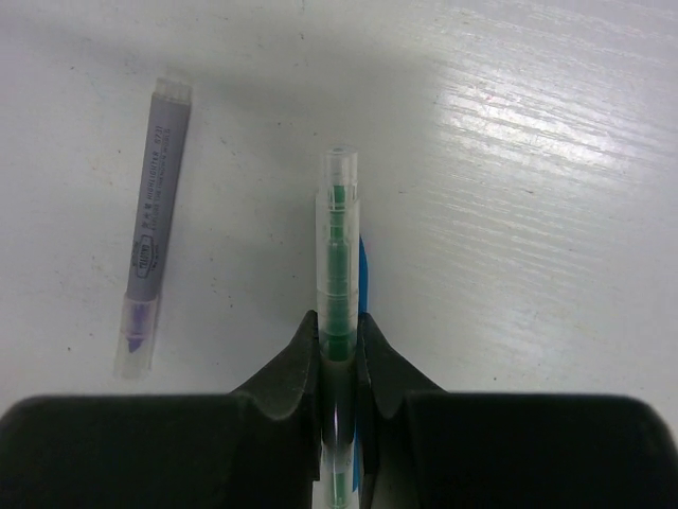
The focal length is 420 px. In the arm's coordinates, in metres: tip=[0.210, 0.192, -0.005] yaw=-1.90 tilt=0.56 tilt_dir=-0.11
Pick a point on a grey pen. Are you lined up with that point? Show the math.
Grey pen: pixel (171, 101)
Where the gripper would land: (342, 311)
Error right in the picture ~ -0.057 m
Error up in the picture ~ 0.075 m
Picture right, in the arm's axes = (cos(yaw), sin(yaw)) = (cos(-1.90), sin(-1.90)) = (-0.323, -0.946)
Picture up, in the arm's axes = (-sin(yaw), cos(yaw)) = (0.946, -0.323)
Move = error right * picture right + error up * picture up = -0.057 * (-0.323, -0.946) + 0.075 * (0.946, -0.323) = (0.089, 0.030) m
Goal = tip + move = (0.210, 0.192) + (0.089, 0.030) = (0.299, 0.222) m
Distance to move = sqrt(0.089**2 + 0.030**2) = 0.094 m
Lined up (within 0.02 m)? 0.094 >= 0.02, so no
